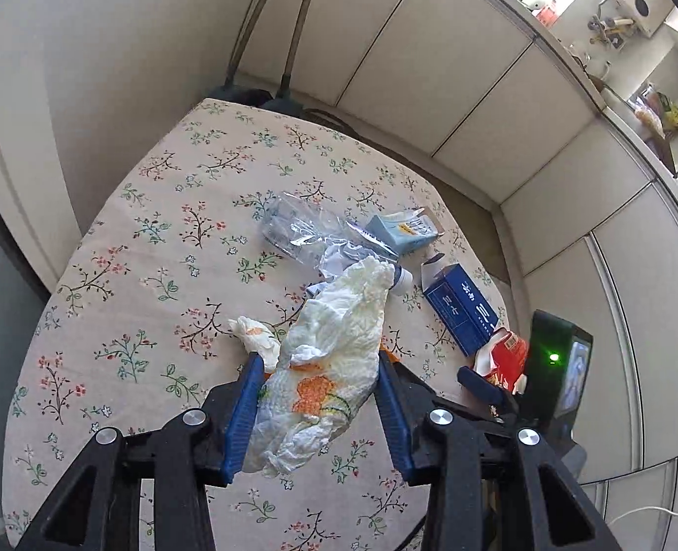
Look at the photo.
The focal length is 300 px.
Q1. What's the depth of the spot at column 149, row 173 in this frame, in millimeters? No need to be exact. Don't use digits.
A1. two hundred ninety-two millimetres

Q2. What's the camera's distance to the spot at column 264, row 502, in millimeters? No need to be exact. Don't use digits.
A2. one hundred ninety-five millimetres

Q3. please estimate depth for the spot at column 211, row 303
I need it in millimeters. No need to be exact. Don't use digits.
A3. two hundred sixty-two millimetres

